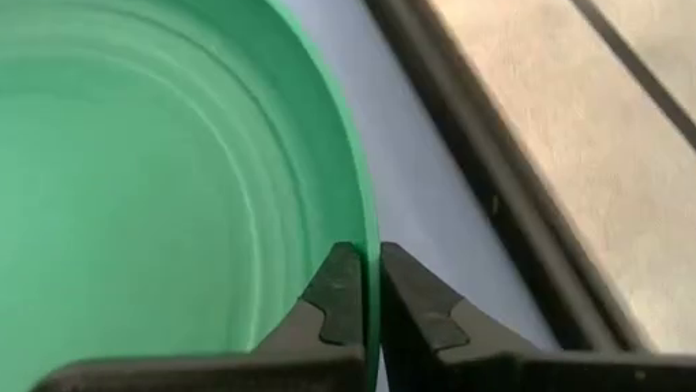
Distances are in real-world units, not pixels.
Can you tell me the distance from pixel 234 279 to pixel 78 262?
0.171 ft

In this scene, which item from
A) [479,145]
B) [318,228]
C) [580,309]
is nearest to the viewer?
[318,228]

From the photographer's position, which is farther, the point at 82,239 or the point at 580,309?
the point at 580,309

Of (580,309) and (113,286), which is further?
(580,309)

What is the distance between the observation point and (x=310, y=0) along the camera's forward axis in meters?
0.230

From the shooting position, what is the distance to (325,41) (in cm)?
21.9

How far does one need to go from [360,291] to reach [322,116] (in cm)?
6.4

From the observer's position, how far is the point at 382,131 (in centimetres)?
19.9

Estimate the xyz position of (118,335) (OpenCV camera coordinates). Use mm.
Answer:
(-72, 44, 134)

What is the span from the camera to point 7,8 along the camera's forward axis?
0.150 meters

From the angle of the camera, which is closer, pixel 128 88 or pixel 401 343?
pixel 401 343

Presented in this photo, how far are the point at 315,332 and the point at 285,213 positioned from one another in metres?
0.077

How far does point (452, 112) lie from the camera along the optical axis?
0.648ft

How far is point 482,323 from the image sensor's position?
7.0 cm

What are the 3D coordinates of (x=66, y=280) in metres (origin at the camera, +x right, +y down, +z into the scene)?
(-0.091, 0.027, 0.138)

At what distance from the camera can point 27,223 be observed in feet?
0.461

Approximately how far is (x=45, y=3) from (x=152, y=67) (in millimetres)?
45

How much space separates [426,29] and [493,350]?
0.589ft

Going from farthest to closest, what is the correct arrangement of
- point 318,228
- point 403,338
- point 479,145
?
1. point 479,145
2. point 318,228
3. point 403,338

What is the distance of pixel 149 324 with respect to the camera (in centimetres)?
13.5

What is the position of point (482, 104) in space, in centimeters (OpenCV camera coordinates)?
(5.8, -3.9, 19.8)

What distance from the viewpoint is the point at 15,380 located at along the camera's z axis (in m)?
0.129

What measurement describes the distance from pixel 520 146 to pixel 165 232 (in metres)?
0.147
